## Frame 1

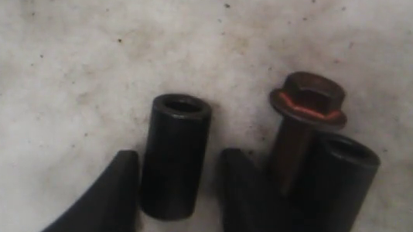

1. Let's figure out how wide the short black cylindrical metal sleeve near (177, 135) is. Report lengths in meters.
0.017
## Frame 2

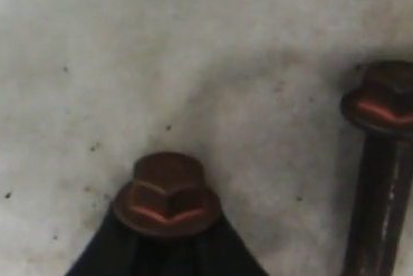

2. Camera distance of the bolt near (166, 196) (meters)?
0.100
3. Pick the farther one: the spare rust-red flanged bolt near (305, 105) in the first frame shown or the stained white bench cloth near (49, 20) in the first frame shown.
stained white bench cloth
